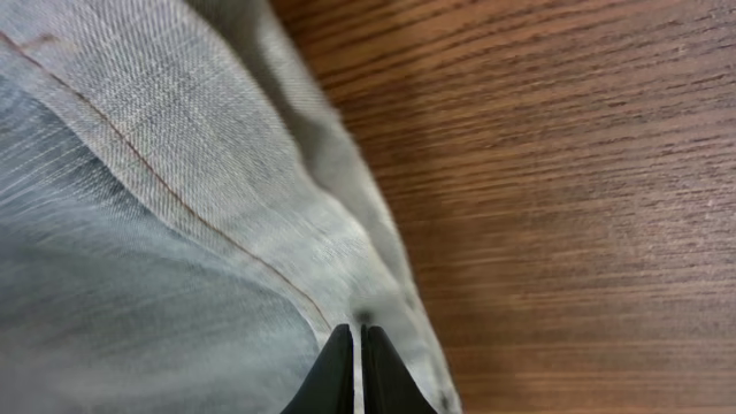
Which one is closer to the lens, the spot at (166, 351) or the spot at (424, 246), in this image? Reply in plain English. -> Going with the spot at (424, 246).
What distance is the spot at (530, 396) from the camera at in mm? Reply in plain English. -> Somewhere near 125 mm.
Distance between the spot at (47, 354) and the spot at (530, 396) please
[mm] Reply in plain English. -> Roughly 182 mm in a straight line.
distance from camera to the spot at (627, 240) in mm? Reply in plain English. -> Around 97 mm.
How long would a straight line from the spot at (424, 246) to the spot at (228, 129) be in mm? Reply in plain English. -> About 62 mm apart.
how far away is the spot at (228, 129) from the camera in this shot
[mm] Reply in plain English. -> 96 mm or so.
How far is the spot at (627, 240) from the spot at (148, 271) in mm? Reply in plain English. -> About 141 mm, straight-line.
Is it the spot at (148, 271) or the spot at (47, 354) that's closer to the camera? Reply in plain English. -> The nearer one is the spot at (148, 271).
